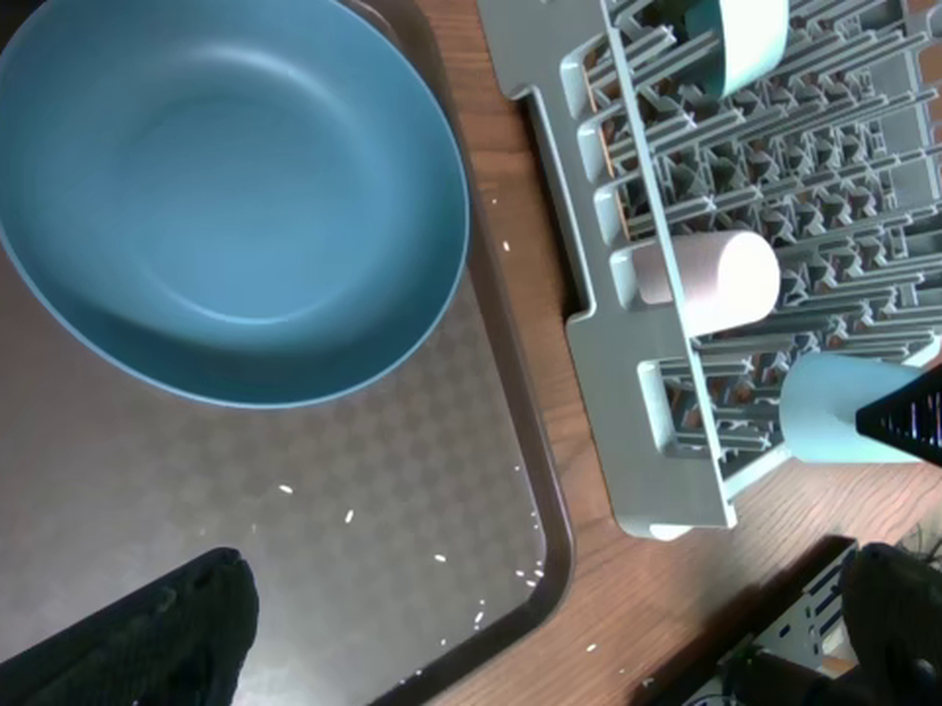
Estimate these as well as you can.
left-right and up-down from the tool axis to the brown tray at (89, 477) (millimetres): left by 202, down by 101
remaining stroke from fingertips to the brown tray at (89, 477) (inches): 6.2
